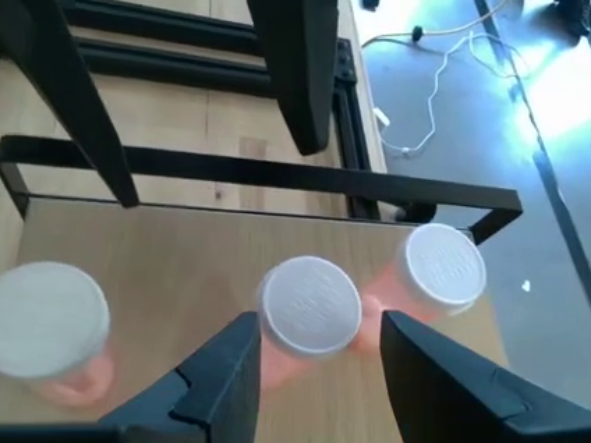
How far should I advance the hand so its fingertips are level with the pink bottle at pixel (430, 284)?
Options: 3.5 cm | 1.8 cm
1.8 cm
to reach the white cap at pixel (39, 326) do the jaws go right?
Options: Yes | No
No
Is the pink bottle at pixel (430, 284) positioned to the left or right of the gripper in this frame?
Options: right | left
right
